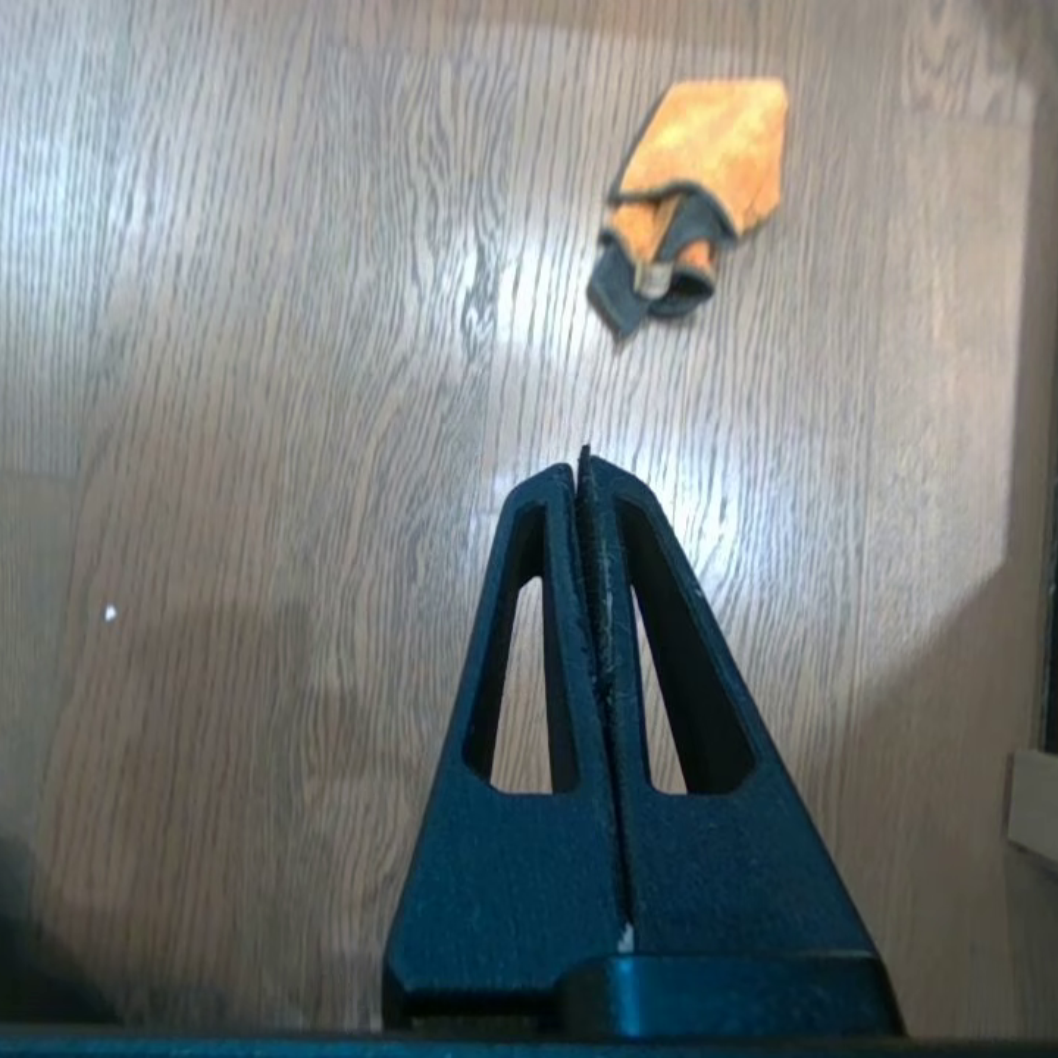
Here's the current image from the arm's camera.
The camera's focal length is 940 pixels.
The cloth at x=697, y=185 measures 94 mm across.
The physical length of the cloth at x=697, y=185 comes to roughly 198 mm.
